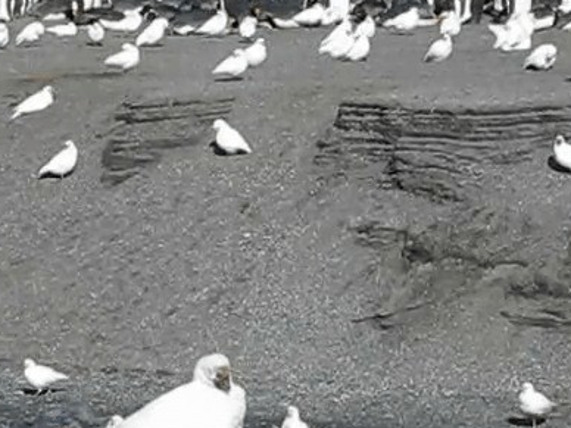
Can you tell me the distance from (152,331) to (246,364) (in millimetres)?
1241

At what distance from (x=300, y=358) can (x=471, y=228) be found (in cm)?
195

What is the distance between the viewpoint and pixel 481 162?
18.0m

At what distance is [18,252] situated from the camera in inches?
759

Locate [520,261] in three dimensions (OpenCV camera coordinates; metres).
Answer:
(2.00, 0.40, 16.87)

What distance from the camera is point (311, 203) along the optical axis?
18.7m

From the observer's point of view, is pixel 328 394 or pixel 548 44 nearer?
pixel 328 394

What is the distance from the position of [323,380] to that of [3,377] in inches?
113

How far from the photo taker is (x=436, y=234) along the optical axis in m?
17.6

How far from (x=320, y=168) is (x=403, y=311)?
7.83ft

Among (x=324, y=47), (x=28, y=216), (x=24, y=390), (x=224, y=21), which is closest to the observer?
(x=24, y=390)

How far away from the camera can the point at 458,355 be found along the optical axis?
647 inches

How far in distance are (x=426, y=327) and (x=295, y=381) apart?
126 centimetres

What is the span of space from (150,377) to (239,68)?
5.78 m

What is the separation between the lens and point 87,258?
1890 cm

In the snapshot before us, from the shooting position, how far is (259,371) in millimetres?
16724

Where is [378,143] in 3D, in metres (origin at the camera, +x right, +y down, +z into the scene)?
(0.88, -0.66, 18.72)

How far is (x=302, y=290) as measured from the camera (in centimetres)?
1765

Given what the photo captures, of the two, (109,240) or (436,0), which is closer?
(109,240)

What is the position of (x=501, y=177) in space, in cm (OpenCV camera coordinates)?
(194, -33, 1786)

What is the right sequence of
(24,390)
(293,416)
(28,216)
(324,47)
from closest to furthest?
(293,416)
(24,390)
(28,216)
(324,47)

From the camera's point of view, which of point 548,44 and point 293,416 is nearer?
point 293,416

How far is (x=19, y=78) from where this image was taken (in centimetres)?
2335
